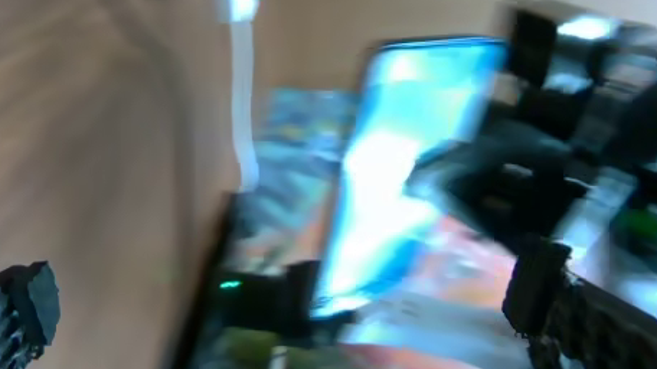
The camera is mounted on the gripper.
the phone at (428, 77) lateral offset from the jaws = 2.8 inches right
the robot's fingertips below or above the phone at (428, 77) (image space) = below
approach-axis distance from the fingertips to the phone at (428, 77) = 4.7 inches
